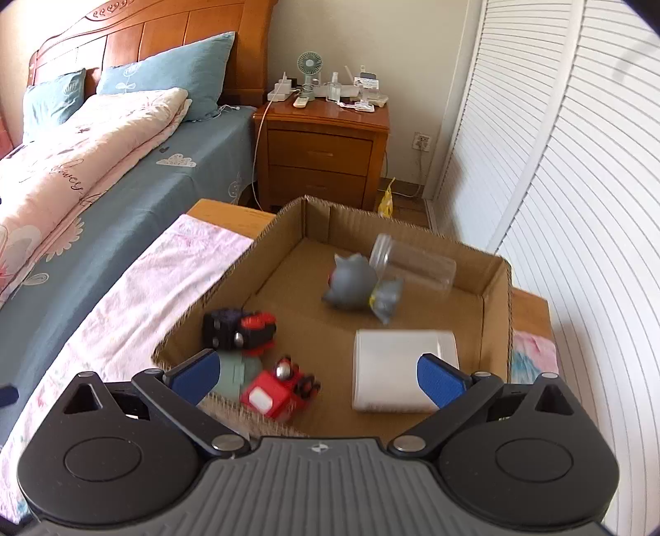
Question: Does the cardboard box at <495, 297> fall at a range of less than 60 cm from the camera?
Answer: yes

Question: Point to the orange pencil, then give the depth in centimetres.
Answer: I don't see the orange pencil anywhere in the frame.

